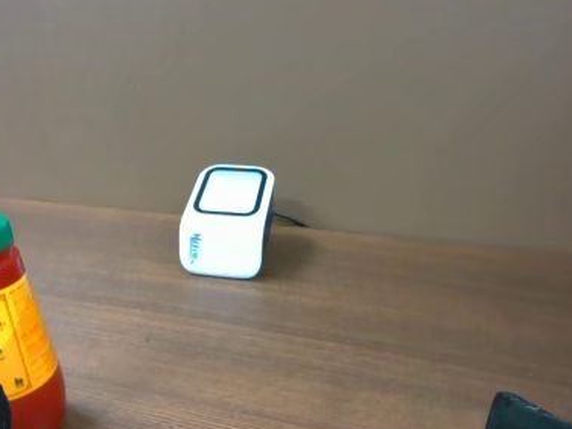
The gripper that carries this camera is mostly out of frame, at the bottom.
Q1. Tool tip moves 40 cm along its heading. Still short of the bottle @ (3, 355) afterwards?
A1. no

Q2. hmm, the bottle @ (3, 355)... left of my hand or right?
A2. left

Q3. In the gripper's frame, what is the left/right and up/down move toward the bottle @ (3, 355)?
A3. left: 14.3 cm / down: 11.1 cm

